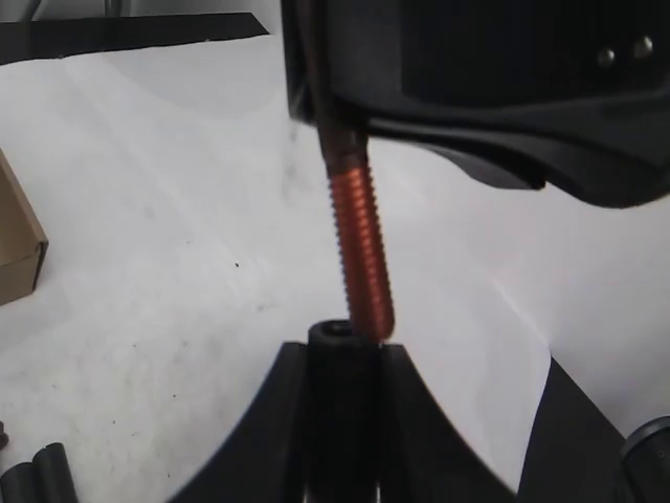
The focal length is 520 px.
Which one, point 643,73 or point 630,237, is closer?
point 643,73

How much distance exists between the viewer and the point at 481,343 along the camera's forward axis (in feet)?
1.495

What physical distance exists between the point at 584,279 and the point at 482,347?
0.358 feet

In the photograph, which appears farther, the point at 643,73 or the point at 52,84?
the point at 52,84

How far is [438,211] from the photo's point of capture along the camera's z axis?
531 mm

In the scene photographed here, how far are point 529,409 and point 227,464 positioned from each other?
0.416 meters

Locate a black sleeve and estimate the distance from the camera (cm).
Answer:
(337, 337), 10.2 cm

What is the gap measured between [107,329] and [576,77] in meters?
0.300

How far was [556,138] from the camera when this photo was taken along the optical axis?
0.089 metres

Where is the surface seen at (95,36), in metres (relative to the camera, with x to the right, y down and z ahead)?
(-0.221, -0.177, 0.480)

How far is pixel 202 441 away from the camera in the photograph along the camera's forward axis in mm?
301

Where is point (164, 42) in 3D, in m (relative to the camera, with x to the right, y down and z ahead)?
(-0.172, -0.188, 0.523)

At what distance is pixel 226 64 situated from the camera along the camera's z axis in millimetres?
543

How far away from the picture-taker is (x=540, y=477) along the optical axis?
1.272 ft

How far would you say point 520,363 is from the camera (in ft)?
1.525

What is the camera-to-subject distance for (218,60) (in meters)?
0.539

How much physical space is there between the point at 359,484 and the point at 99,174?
13.39 inches

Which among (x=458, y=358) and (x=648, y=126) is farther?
(x=458, y=358)
